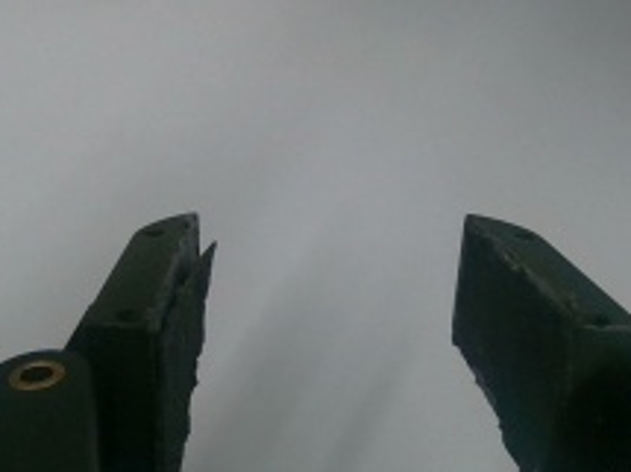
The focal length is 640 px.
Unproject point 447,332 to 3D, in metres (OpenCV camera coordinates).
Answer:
(0.040, 0.030, 0.200)

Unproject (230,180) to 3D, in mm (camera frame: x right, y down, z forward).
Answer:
(-29, -19, 217)

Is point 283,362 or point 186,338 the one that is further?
point 283,362

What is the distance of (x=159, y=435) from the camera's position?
75 millimetres

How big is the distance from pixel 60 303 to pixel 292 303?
0.07 m

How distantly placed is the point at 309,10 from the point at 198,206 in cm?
10.6

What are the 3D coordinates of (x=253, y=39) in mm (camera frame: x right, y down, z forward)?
(-25, -78, 251)

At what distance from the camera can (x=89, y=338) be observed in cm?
7.3

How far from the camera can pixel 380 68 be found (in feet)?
0.83

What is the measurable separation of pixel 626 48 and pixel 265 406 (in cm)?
21.6

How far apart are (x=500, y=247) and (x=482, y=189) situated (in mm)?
143

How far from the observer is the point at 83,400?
6.4cm

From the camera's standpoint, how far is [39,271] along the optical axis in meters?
0.19

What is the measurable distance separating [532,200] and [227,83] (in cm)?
11.9

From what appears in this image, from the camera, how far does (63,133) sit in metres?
0.22

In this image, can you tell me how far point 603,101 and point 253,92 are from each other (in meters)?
0.14

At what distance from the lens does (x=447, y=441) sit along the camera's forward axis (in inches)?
7.21

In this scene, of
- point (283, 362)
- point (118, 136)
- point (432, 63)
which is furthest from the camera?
point (432, 63)

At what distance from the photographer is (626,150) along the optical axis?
247 millimetres

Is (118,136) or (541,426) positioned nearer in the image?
(541,426)

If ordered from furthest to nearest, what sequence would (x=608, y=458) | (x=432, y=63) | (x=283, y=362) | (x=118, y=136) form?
(x=432, y=63), (x=118, y=136), (x=283, y=362), (x=608, y=458)

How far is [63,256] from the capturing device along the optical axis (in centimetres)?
19.5

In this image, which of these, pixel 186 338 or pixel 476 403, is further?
pixel 476 403
